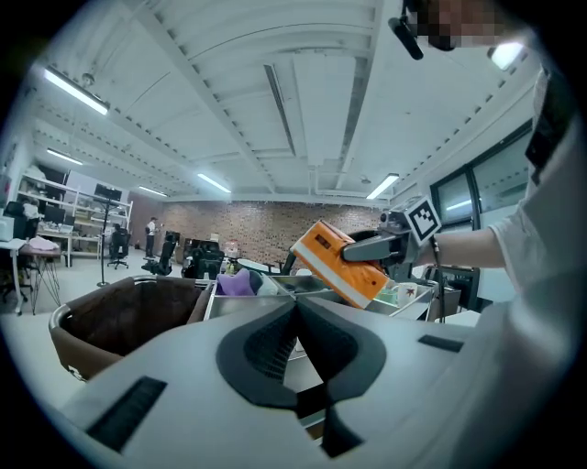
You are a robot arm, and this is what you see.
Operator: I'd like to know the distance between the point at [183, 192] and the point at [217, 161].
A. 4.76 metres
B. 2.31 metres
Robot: B
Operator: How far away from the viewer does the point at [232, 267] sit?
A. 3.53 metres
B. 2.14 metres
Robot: A
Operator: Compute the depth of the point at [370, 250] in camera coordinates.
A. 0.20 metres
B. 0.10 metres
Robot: A
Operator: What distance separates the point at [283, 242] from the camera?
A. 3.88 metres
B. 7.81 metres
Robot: A
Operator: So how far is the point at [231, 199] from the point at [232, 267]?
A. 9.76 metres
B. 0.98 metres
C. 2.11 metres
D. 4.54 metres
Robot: C
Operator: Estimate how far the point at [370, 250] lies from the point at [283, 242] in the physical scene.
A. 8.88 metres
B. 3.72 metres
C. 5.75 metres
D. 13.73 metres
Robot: B
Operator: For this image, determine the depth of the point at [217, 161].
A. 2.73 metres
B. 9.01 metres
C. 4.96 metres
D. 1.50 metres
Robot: A
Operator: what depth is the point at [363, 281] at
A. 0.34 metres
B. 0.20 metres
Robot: B
